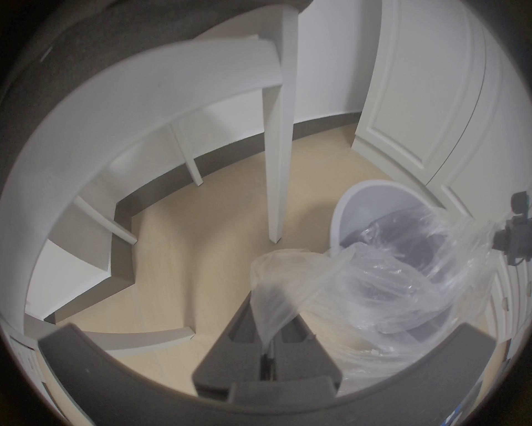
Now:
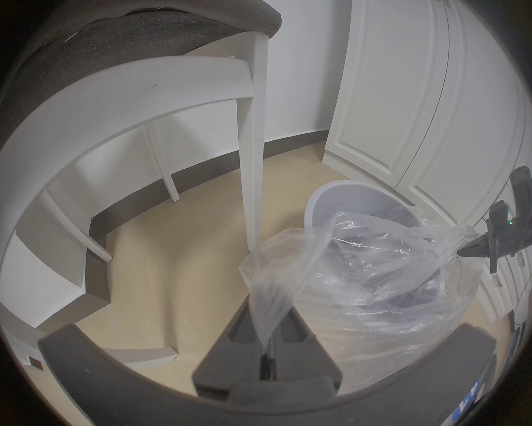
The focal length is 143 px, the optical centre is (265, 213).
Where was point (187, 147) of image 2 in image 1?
[210, 130]
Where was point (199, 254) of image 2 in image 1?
[221, 240]
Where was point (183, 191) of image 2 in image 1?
[206, 174]
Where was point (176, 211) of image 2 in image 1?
[199, 194]
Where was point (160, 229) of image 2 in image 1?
[184, 213]
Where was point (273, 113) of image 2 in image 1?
[301, 93]
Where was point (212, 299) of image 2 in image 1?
[232, 284]
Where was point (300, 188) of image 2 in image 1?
[327, 176]
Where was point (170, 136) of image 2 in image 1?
[192, 120]
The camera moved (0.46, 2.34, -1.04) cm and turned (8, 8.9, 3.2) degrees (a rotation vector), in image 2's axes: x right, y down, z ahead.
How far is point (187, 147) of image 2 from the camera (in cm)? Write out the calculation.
In image 1: (210, 130)
Lens distortion: too large to triangulate
Estimated depth ≈ 45.1 cm
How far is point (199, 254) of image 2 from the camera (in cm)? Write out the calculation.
In image 1: (221, 240)
Lens distortion: too large to triangulate
Estimated depth ≈ 37.0 cm
